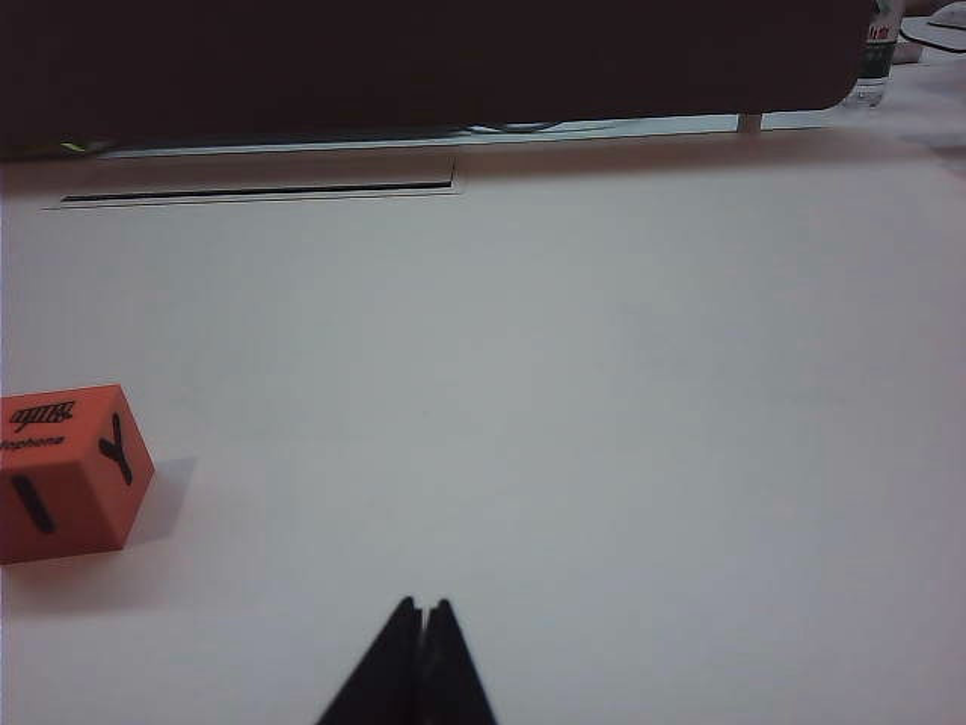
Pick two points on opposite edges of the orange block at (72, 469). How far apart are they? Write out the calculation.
Physical size ≈ 6.9 cm
Edge pixels: (63, 390), (82, 554)
Size in the image = √((82 - 63)² + (554 - 390)²) = 165 px
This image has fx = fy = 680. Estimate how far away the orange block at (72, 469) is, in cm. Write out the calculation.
Depth = focal length · physical size / size in the image = 680 · 6.9 / 165 = 28.4 cm
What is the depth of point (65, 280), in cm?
51.1
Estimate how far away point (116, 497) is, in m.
0.289
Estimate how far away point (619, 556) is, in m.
0.275
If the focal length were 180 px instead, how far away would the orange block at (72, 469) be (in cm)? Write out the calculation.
Depth = focal length · physical size / size in the image = 180 · 6.9 / 165 = 7.5 cm
